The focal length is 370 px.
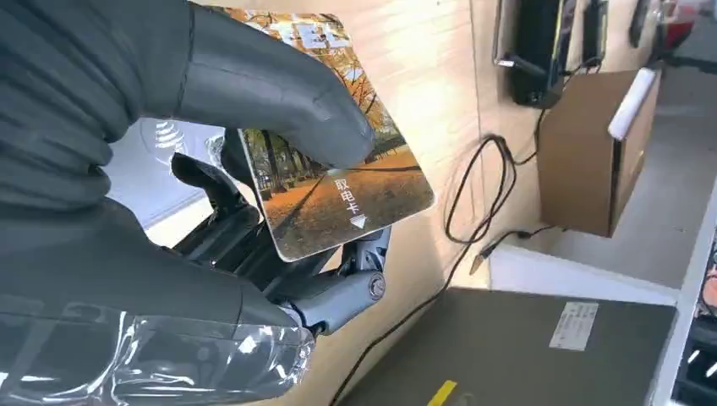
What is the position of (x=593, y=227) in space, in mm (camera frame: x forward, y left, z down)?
(738, -477, 46)

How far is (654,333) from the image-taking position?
30.5cm

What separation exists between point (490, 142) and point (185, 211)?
460 mm

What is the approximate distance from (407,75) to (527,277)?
15.72 inches

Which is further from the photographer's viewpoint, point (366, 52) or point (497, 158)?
point (497, 158)

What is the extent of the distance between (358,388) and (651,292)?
1.256 ft

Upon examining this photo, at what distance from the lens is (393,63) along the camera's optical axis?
0.376 meters

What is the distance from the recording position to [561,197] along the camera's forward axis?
73.8 cm

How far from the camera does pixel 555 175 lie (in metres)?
0.715

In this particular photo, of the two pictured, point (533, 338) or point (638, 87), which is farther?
point (638, 87)

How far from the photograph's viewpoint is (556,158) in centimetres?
69.1

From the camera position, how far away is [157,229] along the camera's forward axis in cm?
23.3

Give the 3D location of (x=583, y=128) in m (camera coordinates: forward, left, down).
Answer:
(0.638, -0.395, -0.136)

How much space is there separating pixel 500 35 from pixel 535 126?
22.9 cm

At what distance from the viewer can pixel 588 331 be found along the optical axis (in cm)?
33.9

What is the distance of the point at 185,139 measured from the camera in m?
0.231

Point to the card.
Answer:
[337, 182]

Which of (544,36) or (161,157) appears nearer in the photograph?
(161,157)
